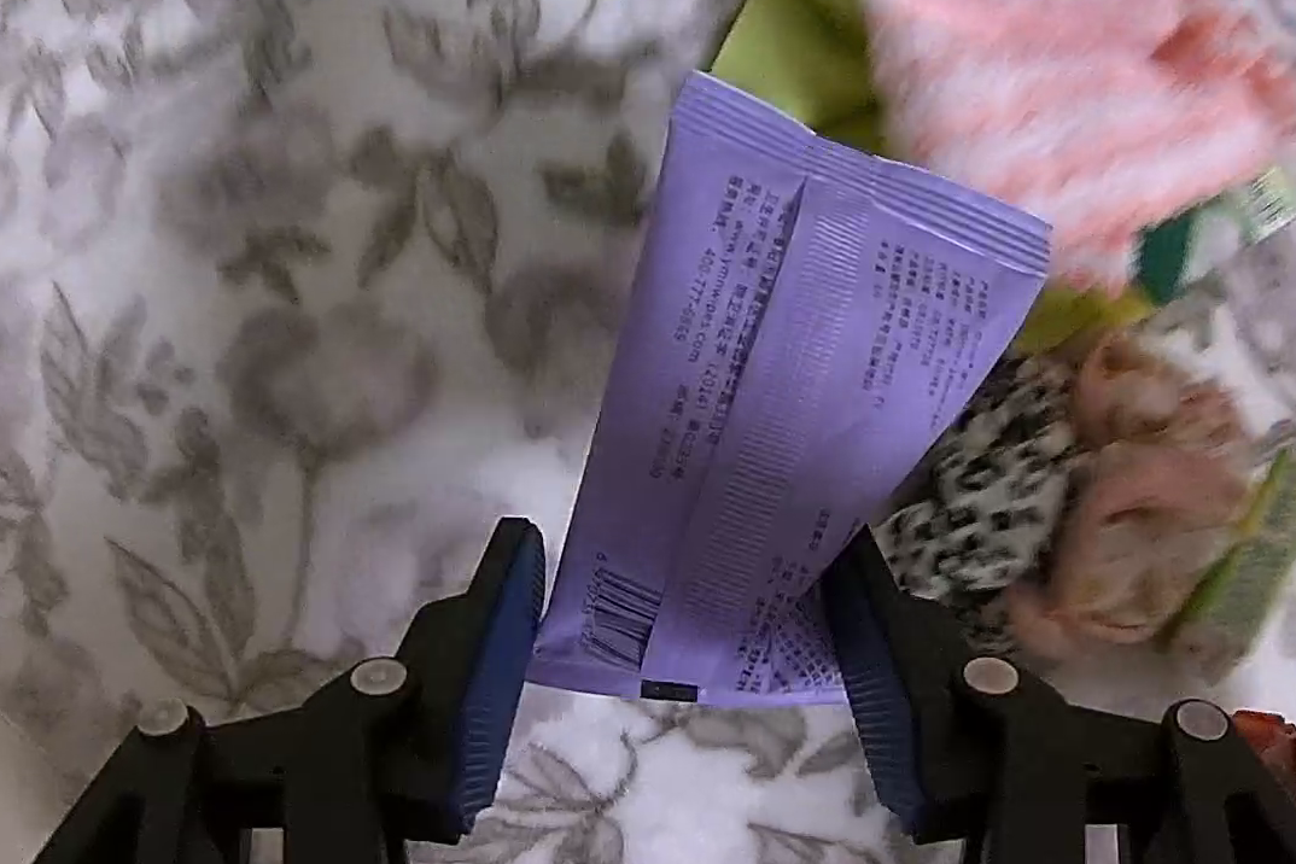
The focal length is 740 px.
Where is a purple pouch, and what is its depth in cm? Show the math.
Position in the image: (822, 299)
Edges: (610, 375), (922, 456)
Apparent span = √((922 - 610)² + (456 - 375)²) = 322 px
Actual span ≈ 4.4 cm
Distance from the camera = focal length × actual span / apparent span = 740 × 4.4 / 322 = 10.1 cm
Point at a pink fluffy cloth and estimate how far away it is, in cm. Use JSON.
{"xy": [1056, 65], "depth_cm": 15.5}
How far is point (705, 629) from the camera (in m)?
0.102
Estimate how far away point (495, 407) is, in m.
0.194
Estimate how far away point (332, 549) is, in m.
0.183
